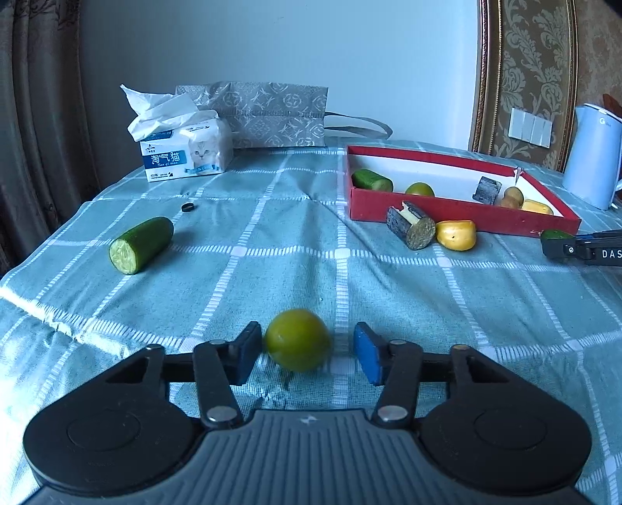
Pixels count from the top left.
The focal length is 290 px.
Q: How far from the camera would you say point [154, 341] is?
A) 8.4 cm B) 31.0 cm C) 4.4 cm D) 16.2 cm
A: D
Q: How far is point [138, 199] from me, looking through this camera?
A) 22.0 cm B) 14.3 cm C) 9.3 cm D) 33.9 cm
A: D
Q: If I'm looking through this camera, how far away is point [73, 231]?
A) 28.6 cm B) 43.0 cm
A: A
Q: what is distance of point [424, 300] to the camera
A) 19.4 cm B) 40.3 cm C) 4.5 cm D) 9.3 cm
A: A
Q: How far does point [126, 297] lie from the point of view of this shot?
A) 79.9 cm B) 19.4 cm C) 9.6 cm D) 39.4 cm
A: B
Q: Camera-to-point [186, 298] range?
A) 19.8 cm B) 34.1 cm C) 58.8 cm D) 11.5 cm
A: A
Q: How far off is point [158, 473] from point [138, 199]?
A) 38.0 cm B) 62.3 cm C) 14.2 cm D) 23.2 cm
A: A
Q: From the camera's point of view, is point [158, 473] more than 2.2 cm away?
A) No B) Yes
A: B
